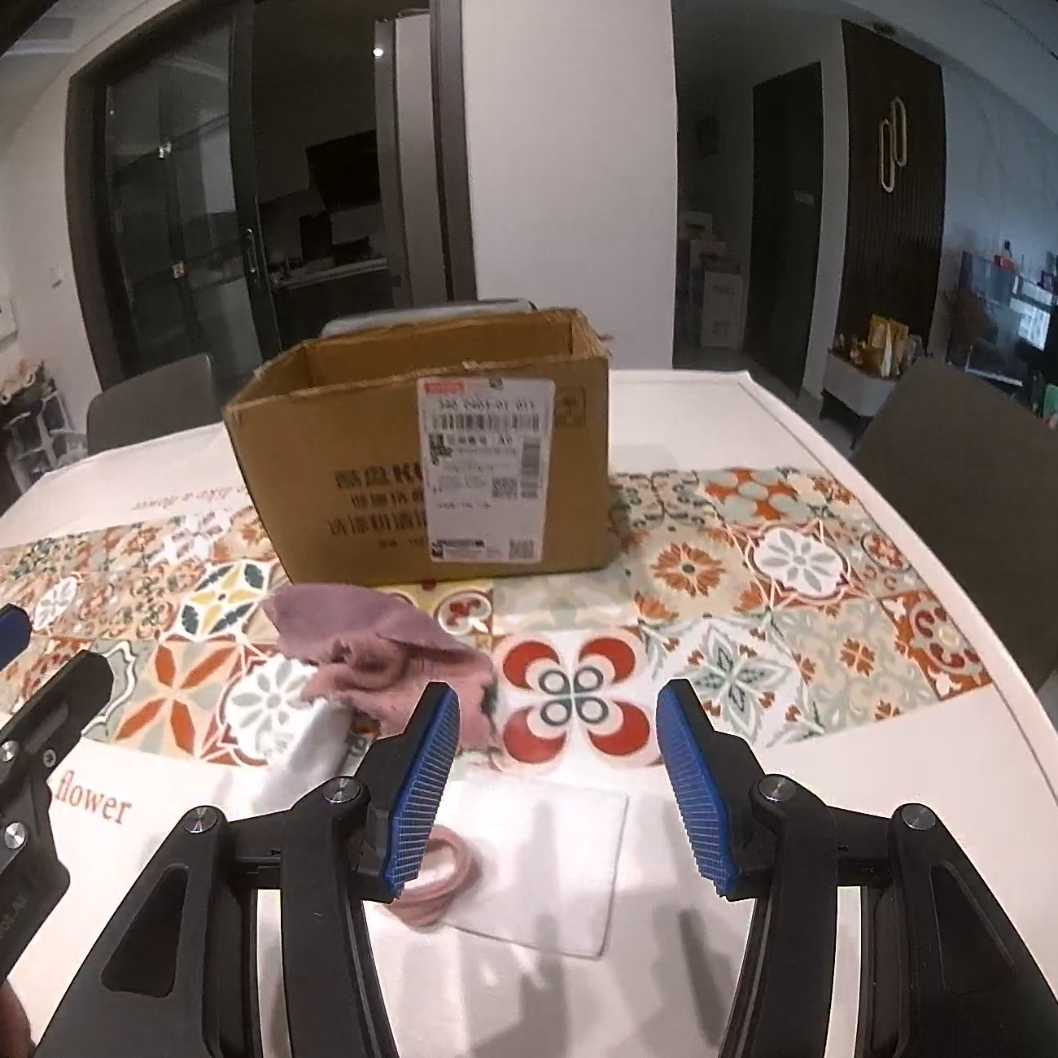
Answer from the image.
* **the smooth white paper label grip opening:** 7.3 cm
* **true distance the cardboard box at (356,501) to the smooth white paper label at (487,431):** 9.4 cm
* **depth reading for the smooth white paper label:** 26.8 cm
